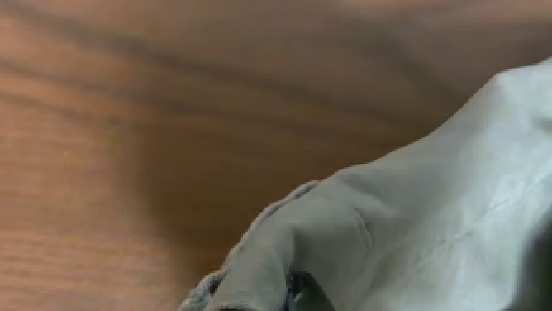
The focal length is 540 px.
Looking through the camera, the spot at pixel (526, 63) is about 276 millimeters away.
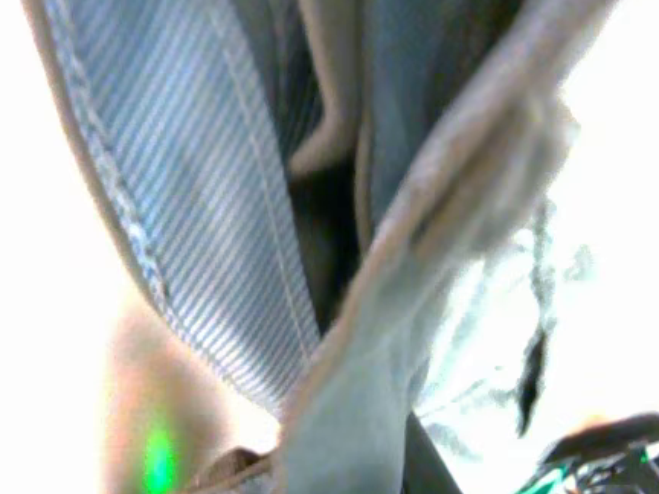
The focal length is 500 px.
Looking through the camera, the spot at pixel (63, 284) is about 150 millimeters away.
